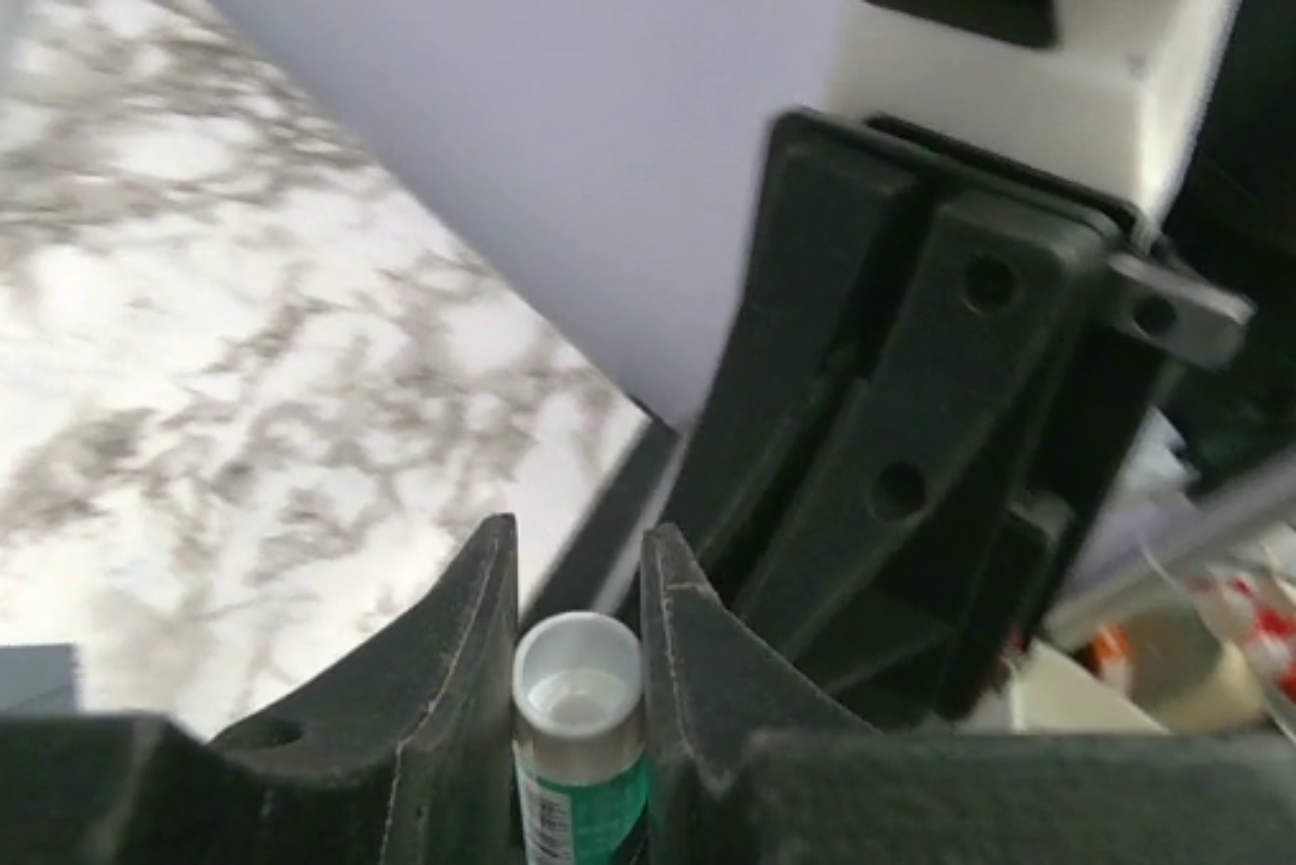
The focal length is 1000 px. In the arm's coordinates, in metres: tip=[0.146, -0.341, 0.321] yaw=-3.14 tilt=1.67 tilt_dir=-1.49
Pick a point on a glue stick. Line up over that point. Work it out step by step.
Glue stick: at (580, 674)
Spot straight below the gripper: below the picture
Offset right in the picture ≈ 0.001 m
Offset up in the picture ≈ -0.021 m (as if seen from straight overhead; perspective puts the point's pixel above the landing spot)
Picture right, in the arm's axes = (cos(yaw), sin(yaw)) = (cos(-3.14), sin(-3.14)) = (-1.000, -0.002)
Picture up, in the arm's axes = (-sin(yaw), cos(yaw)) = (0.002, -1.000)
Move = offset right × picture right + offset up × picture up = 0.001 × (-1.000, -0.002) + (-0.021) × (0.002, -1.000) = (-0.001, 0.021) m
Goal = tip + move = (0.146, -0.341) + (-0.001, 0.021) = (0.145, -0.320) m
Distance to move = √((-0.001)² + 0.021²) = 0.021 m
Lined up before the move (within 0.02 m)? 0.021 ≥ 0.02, so no
